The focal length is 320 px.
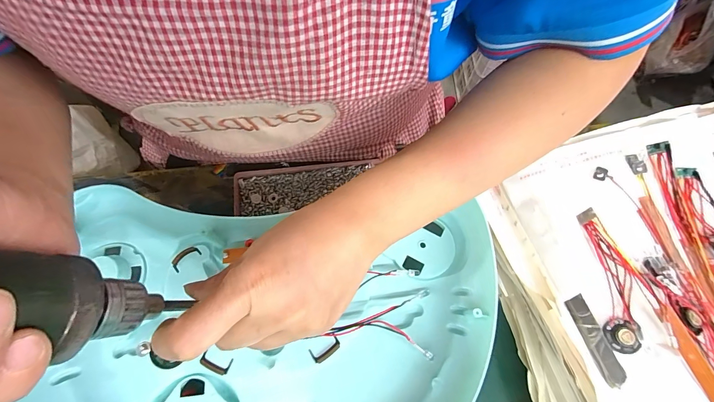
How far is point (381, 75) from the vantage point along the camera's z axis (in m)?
0.18

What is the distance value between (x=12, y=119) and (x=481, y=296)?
12.41 inches

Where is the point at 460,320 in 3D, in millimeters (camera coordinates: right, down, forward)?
(78, 89, 238)

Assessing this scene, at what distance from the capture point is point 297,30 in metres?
0.14

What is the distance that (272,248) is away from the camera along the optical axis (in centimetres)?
16.1

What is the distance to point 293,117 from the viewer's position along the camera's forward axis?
8.91 inches

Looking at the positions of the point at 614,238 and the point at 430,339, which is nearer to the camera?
the point at 430,339

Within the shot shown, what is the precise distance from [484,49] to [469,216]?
12.4cm

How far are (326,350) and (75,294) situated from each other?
0.533 ft

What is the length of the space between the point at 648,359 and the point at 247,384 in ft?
1.05

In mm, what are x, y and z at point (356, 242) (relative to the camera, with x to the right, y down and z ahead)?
(0, 25, 191)

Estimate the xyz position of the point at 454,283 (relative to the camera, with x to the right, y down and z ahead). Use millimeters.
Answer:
(78, 66, 253)

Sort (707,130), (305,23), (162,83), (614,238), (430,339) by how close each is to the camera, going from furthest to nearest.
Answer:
1. (707,130)
2. (614,238)
3. (430,339)
4. (162,83)
5. (305,23)

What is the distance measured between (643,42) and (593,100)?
3.6 centimetres

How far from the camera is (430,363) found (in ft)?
0.75

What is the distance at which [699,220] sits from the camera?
299mm

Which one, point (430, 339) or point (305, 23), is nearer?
point (305, 23)

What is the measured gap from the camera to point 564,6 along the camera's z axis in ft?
0.54

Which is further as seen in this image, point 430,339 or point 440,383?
point 430,339

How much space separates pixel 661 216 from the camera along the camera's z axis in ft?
0.98

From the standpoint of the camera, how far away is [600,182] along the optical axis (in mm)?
312

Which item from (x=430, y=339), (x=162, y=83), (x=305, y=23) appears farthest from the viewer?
(x=430, y=339)

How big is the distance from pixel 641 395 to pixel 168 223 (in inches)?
16.05
